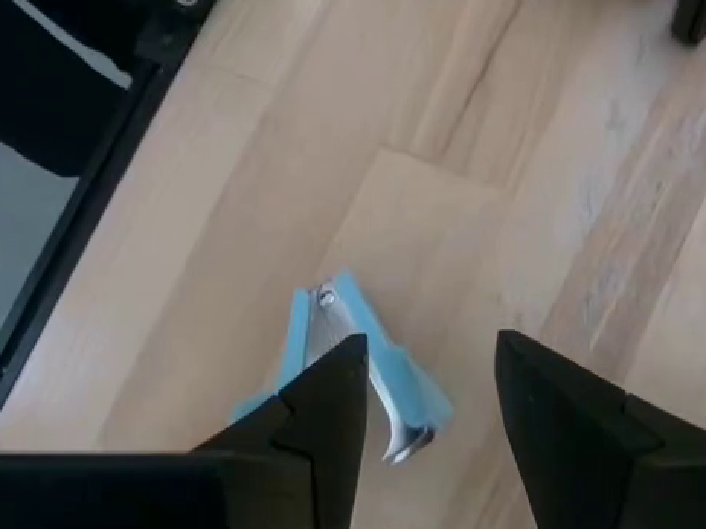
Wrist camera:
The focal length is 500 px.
Can you tell how far the surface at x=301, y=41 is from the camera? Tell me briefly.
It's roughly 18 centimeters from the lens.
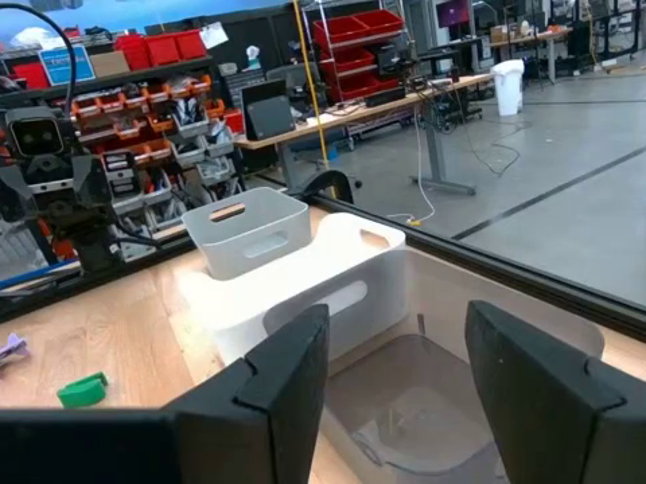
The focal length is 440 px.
Can you tell how far the surface at x=360, y=338 is from the camera? Tell me briefly.
It's roughly 39 centimeters from the lens.
